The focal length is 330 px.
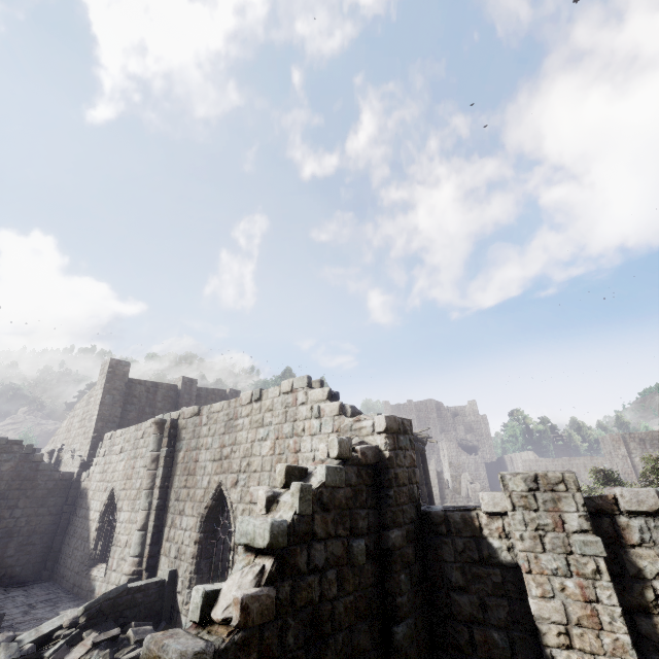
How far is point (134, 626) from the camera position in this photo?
350 inches

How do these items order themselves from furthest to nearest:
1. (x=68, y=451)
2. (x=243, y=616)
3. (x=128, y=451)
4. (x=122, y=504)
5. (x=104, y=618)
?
(x=68, y=451)
(x=128, y=451)
(x=122, y=504)
(x=104, y=618)
(x=243, y=616)

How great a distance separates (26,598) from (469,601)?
1815 centimetres

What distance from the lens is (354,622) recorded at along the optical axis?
544 cm

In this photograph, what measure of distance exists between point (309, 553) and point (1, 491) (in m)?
19.7

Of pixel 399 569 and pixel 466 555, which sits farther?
pixel 466 555

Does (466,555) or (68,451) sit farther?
(68,451)

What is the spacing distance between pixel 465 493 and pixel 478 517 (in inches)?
1984

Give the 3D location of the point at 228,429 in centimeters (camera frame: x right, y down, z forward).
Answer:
(-345, 342, 1121)

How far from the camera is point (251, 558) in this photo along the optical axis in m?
4.88

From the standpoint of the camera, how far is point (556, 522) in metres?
6.01

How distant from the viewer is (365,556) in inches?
234

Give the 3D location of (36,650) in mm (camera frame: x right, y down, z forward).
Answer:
(-7196, 7879, 8094)

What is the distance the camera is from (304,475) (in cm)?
612

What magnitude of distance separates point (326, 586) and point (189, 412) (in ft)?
31.0

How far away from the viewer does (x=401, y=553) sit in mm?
6422

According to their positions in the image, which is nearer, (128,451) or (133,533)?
(133,533)

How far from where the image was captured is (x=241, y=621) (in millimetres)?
4059

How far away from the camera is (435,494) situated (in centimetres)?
4606

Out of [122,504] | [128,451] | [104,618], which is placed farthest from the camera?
[128,451]

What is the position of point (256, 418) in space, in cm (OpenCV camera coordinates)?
(-230, 282, 1042)

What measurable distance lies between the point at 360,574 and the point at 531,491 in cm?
358

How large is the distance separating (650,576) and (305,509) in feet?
19.5
